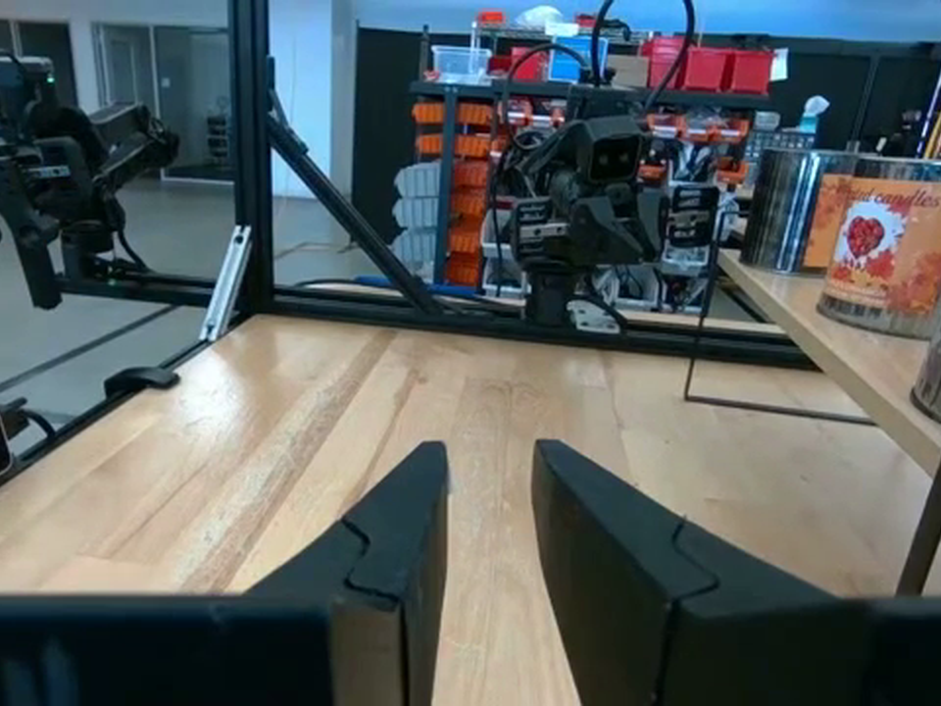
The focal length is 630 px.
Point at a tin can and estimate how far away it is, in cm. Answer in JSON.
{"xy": [896, 212], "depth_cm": 31.9}
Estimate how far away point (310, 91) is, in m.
4.49
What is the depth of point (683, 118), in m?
2.17
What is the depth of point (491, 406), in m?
0.57
